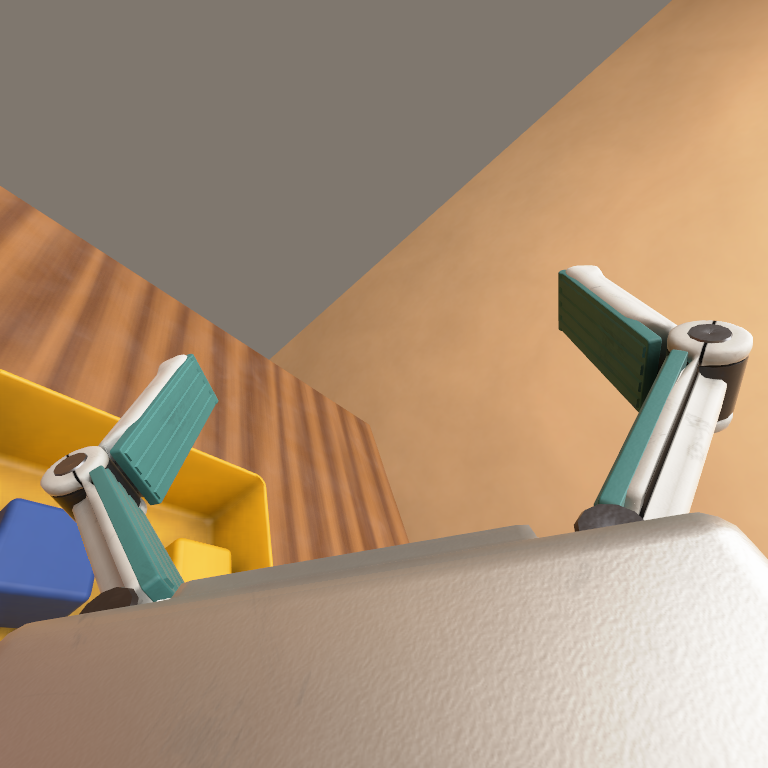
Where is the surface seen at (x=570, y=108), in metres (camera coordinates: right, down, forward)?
(0.648, -0.957, 1.480)

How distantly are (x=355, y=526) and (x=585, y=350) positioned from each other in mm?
469

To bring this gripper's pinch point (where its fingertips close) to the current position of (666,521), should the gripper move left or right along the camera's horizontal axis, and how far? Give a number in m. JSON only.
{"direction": "right", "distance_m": 0.037}

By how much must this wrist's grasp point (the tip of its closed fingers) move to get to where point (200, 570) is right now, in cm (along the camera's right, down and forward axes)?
(-11.7, 14.1, 10.9)

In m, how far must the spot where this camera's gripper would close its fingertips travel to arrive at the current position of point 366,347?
1.378

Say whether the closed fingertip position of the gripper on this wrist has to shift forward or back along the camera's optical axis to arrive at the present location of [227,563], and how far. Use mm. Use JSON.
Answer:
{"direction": "forward", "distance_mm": 129}

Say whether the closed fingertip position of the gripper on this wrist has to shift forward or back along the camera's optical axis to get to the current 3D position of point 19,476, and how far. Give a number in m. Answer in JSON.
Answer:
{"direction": "forward", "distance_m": 0.101}

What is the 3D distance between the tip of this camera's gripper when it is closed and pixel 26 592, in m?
0.210

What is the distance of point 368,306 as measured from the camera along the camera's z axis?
166.1 cm

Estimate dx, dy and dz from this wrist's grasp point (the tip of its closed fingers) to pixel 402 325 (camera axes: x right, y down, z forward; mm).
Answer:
(68, -185, 1306)

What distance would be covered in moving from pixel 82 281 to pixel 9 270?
0.068 meters

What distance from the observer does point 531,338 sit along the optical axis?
112.4 cm

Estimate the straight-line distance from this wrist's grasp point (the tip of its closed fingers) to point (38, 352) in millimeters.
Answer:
326

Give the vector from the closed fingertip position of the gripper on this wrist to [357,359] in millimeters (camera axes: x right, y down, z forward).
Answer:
(-92, -71, 1371)

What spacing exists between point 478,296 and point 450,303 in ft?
0.327

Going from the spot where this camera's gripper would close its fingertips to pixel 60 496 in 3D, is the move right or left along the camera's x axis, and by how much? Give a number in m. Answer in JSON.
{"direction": "left", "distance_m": 0.085}

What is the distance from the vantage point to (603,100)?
139.5cm

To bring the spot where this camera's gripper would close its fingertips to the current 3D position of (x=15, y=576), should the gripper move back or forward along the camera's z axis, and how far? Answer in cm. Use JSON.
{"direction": "forward", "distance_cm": 3.4}

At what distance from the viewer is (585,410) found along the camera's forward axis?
945mm

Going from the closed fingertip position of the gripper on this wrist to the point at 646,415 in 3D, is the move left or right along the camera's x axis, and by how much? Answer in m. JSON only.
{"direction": "right", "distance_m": 0.058}
